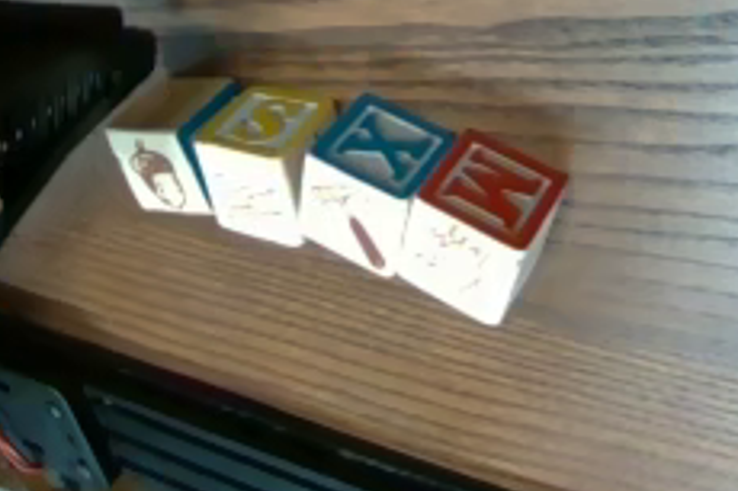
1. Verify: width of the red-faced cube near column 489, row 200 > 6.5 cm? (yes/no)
no
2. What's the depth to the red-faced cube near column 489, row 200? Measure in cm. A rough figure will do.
25 cm
